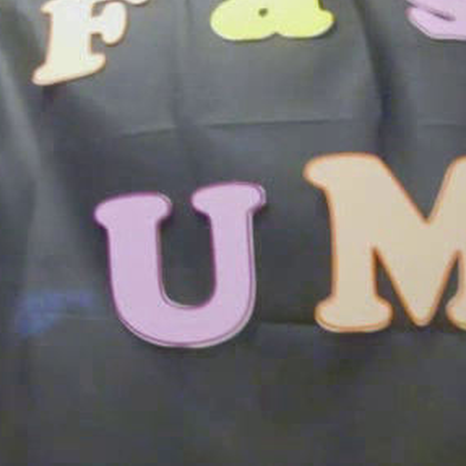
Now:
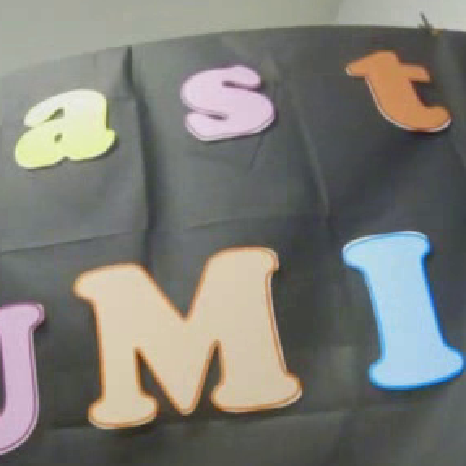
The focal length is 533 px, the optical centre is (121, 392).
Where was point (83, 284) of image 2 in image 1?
[314, 169]
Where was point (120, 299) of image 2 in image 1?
[357, 191]
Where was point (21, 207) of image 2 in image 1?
[227, 79]
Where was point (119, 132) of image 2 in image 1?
[336, 14]
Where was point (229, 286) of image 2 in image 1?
out of view
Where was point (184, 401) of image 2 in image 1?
[419, 311]
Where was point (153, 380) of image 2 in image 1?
[389, 284]
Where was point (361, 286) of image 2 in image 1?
out of view
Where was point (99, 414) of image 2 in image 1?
[328, 315]
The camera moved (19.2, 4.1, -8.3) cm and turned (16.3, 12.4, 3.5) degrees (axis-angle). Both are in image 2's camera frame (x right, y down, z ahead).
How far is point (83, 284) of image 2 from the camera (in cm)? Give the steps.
In image 1: (314, 169)
Lens distortion: too large to triangulate
Depth ~ 101.9 cm
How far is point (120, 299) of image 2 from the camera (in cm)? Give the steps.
In image 1: (357, 191)
Lens distortion: too large to triangulate
Depth ~ 99.4 cm
